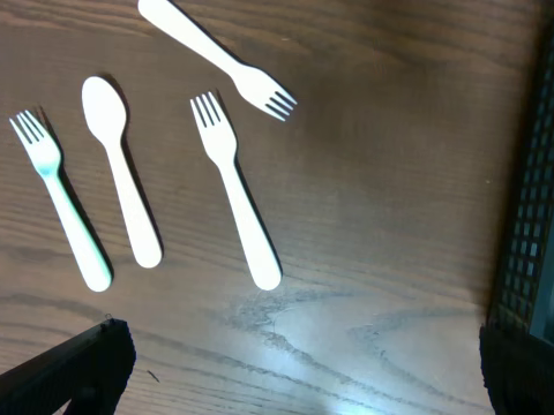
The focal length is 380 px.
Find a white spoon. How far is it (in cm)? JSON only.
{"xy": [105, 113], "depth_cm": 30.9}
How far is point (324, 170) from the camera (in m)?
0.297
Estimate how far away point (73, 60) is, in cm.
31.6
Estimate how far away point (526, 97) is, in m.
0.284
